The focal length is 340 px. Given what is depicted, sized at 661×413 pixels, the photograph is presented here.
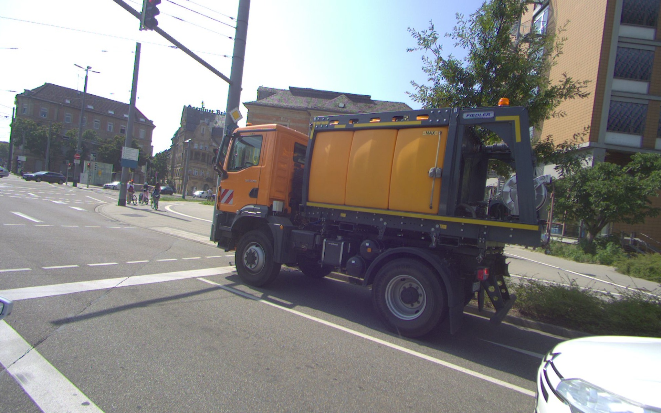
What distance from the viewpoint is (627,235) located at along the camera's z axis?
69.0 ft

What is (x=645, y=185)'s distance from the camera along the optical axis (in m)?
19.5

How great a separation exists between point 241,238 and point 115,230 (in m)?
6.98

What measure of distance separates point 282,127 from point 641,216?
22916 millimetres

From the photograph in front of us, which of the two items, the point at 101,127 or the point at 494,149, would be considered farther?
the point at 101,127

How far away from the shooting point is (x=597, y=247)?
2037 cm

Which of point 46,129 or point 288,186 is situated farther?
point 46,129

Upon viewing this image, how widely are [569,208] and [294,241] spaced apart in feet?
76.2

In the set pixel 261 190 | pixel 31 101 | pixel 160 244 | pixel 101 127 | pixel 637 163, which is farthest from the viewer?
pixel 101 127

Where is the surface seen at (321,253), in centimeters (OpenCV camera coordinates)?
(-20, 67, 637)

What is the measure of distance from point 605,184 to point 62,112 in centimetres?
9310

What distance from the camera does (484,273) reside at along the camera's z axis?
14.0 feet

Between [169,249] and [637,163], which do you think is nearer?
[169,249]

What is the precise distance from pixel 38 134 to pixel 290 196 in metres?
77.6

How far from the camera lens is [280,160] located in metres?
6.46

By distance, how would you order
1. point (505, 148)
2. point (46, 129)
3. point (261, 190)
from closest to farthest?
point (505, 148) < point (261, 190) < point (46, 129)

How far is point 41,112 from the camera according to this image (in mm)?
70619

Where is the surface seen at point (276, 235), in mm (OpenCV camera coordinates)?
(-981, 334, 5995)

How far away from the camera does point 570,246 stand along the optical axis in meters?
21.5

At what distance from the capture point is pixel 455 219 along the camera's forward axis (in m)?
4.38

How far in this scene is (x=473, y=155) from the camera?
229 inches

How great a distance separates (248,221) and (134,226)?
30.3 ft

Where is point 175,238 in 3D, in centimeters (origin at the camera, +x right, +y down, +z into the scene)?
(-540, 76, 1175)
